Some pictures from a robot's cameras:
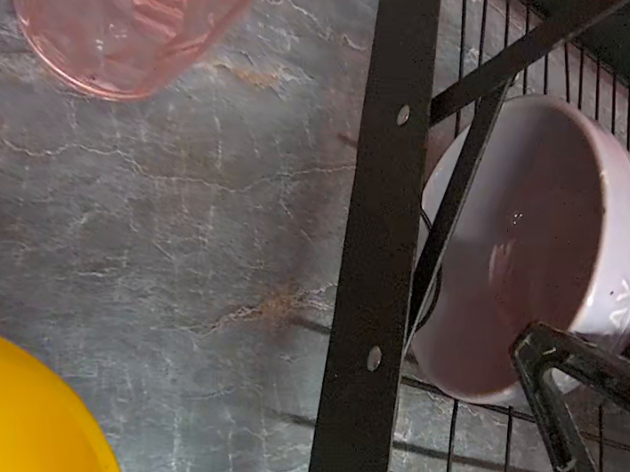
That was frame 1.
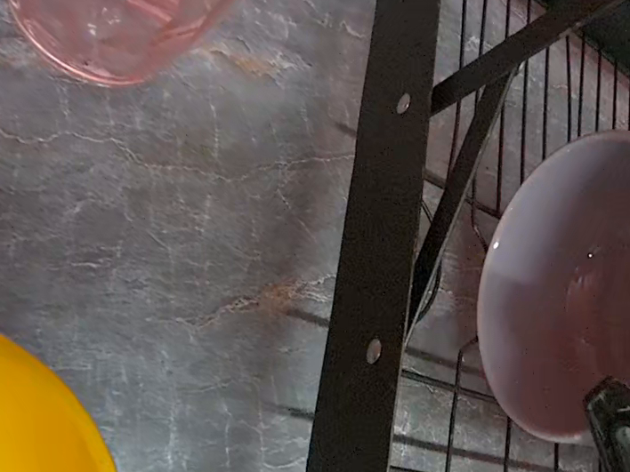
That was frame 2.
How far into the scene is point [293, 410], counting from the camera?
24.5 centimeters

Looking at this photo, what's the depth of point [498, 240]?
27.9 centimeters

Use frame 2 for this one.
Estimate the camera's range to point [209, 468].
22.2 centimeters

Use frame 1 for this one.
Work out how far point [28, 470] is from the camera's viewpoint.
15.7 centimeters

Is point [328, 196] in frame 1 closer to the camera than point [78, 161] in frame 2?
no

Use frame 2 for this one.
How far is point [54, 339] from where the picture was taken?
21.0 centimeters

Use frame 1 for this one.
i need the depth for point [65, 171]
23.1 centimeters

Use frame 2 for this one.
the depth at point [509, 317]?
27.3 centimeters

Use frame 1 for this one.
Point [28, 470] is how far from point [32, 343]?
6.1 centimeters

